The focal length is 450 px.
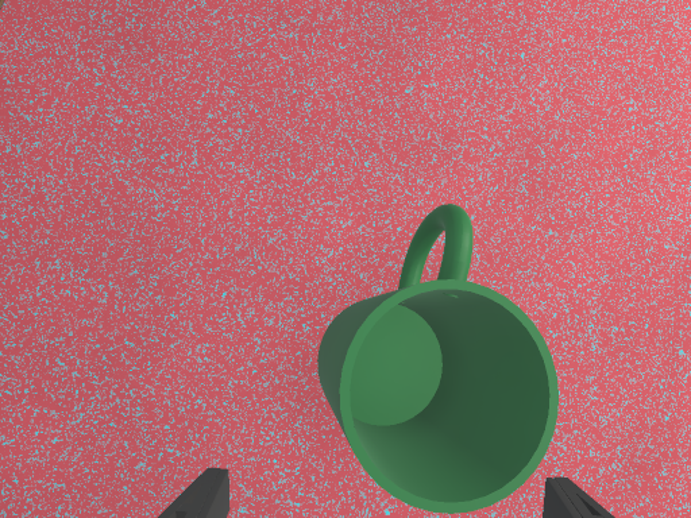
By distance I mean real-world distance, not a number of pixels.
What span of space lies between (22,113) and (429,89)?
217mm

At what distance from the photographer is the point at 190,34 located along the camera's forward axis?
24.8 cm

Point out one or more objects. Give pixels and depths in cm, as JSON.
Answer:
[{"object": "mug", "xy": [441, 381], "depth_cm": 23.3}]

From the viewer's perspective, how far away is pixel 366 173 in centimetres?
25.0

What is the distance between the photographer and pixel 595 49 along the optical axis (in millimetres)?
279

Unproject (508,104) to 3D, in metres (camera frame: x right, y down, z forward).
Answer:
(0.095, -0.091, 0.267)

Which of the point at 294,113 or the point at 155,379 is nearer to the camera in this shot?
the point at 155,379

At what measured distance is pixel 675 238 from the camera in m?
0.268

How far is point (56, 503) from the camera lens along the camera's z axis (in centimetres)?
21.0

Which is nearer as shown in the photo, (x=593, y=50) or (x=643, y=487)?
(x=643, y=487)

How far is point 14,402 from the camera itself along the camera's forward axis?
0.699 feet

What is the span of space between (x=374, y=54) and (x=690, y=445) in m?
0.282

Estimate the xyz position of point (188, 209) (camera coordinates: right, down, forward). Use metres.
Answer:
(-0.081, -0.026, 0.235)

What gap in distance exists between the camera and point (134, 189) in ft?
0.765

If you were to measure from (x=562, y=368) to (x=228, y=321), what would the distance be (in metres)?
0.181

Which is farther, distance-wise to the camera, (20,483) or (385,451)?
(20,483)

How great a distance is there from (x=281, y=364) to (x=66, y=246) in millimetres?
122

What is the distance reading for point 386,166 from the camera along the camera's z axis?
0.252 meters
